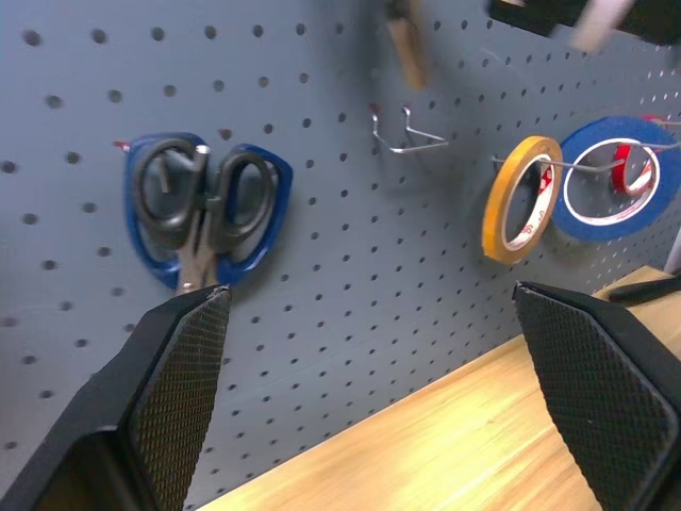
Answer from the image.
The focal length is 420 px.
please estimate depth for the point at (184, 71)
roughly 19.9 centimeters
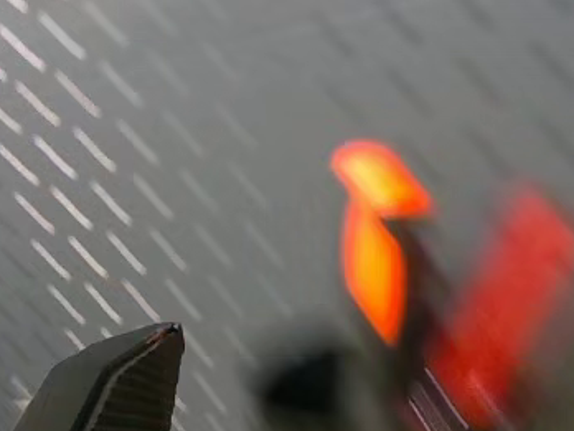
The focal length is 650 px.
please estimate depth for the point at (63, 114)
roughly 32.0 centimeters
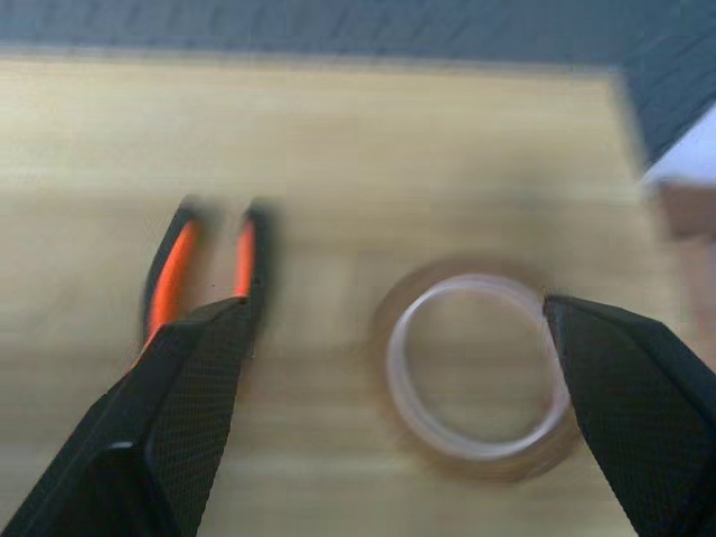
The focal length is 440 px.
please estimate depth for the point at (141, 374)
roughly 6.5 centimeters
